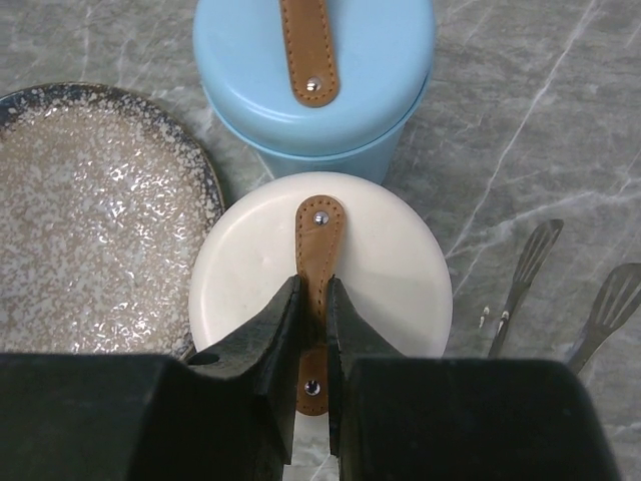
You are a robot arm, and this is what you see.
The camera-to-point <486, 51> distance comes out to 34cm.
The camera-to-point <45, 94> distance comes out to 32cm.
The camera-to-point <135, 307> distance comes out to 31cm.
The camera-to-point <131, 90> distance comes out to 34cm.
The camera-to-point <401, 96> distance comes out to 16cm.
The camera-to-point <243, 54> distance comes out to 16cm.
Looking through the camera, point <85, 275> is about 32cm away.
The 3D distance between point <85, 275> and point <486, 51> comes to 38cm.
